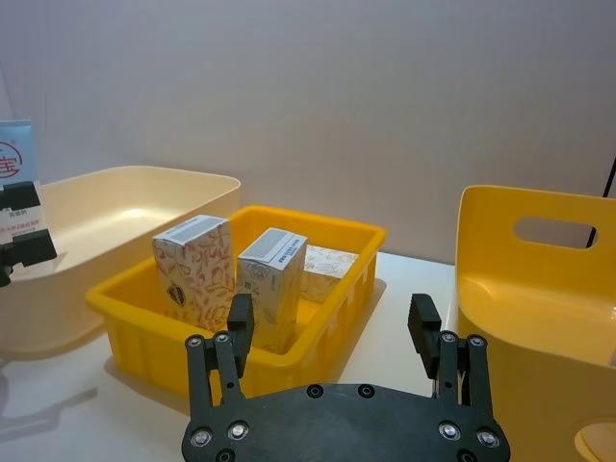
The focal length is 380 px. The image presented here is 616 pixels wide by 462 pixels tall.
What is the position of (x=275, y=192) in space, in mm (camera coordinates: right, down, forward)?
(-50, -58, 563)

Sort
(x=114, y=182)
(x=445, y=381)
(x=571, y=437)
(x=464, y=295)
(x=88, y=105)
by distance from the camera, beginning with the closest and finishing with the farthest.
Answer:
(x=445, y=381) → (x=571, y=437) → (x=464, y=295) → (x=114, y=182) → (x=88, y=105)

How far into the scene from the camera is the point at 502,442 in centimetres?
10.7

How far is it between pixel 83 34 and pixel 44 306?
495 millimetres

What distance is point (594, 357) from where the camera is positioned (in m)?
0.343

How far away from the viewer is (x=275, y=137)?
530 mm

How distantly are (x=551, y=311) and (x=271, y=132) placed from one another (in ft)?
1.327

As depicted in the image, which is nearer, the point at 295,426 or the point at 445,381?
the point at 295,426

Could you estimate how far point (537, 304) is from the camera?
1.361 ft

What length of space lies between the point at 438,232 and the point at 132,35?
527 mm

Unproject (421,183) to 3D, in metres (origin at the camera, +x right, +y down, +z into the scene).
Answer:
(0.140, -0.060, 0.476)

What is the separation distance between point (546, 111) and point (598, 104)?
0.045 m

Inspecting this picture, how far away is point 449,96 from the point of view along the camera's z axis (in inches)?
16.90

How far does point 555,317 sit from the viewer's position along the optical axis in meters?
0.394

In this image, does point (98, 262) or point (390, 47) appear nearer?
point (98, 262)

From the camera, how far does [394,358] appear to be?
0.335 metres

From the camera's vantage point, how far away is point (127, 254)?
0.354 metres

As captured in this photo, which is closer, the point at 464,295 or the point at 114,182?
the point at 464,295

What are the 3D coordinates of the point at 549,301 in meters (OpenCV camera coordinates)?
(0.266, 0.079, 0.417)

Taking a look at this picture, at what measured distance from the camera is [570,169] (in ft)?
1.343

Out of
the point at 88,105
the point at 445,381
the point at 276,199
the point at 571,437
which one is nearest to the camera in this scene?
the point at 445,381

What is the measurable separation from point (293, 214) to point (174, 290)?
7.17 inches

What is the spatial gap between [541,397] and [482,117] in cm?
33.4
